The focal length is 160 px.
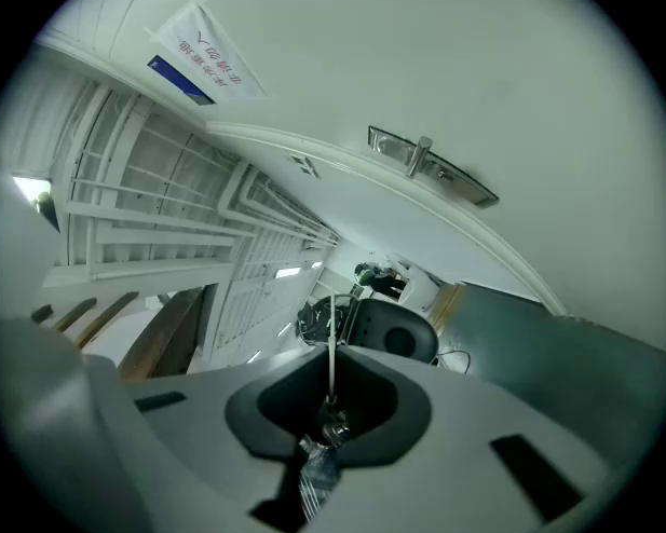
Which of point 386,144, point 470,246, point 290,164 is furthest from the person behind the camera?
point 290,164

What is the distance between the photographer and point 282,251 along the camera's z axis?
124.85 inches

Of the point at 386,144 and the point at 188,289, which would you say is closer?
the point at 386,144

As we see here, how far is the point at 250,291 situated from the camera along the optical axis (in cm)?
266.5

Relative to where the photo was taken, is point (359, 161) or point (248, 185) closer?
point (359, 161)

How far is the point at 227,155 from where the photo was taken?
113.4cm

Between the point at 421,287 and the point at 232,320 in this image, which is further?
the point at 232,320

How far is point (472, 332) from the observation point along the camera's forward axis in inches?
39.77

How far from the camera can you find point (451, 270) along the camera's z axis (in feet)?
3.850

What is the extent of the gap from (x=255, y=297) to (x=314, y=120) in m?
3.050

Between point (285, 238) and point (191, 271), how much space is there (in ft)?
6.219

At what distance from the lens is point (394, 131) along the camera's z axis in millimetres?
274

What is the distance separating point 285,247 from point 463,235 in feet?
10.062

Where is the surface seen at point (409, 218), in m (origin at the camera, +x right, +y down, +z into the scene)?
(0.373, -0.235, 0.735)

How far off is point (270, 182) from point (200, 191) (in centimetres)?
71.8

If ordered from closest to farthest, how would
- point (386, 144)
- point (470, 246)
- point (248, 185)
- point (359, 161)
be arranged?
1. point (386, 144)
2. point (359, 161)
3. point (470, 246)
4. point (248, 185)

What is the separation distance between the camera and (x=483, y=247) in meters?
0.463

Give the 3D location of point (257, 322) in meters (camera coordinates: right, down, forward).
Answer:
(-1.672, 1.227, 3.328)

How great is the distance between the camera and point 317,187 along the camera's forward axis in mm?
1058

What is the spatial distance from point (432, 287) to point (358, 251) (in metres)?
2.962

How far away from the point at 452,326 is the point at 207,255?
9.040ft

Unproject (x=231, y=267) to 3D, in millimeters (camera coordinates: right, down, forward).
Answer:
(-1297, 6, 1900)

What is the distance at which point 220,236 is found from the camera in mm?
1565
